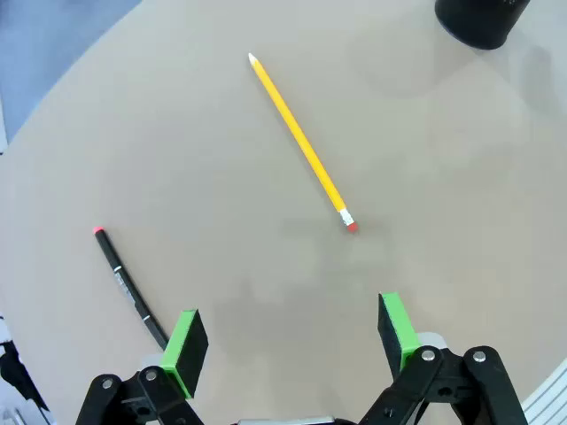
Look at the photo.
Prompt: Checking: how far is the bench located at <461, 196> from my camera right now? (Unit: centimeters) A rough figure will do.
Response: 23 cm.

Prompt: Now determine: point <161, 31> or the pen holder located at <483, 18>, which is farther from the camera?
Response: Point <161, 31>.

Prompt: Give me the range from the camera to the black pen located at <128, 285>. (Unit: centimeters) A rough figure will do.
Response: 26 cm.

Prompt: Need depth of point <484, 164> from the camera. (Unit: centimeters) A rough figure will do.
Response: 23 cm.

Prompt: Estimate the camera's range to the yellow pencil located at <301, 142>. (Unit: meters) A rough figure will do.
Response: 0.25 m.

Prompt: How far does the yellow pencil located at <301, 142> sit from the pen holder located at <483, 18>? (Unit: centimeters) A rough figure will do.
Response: 20 cm.

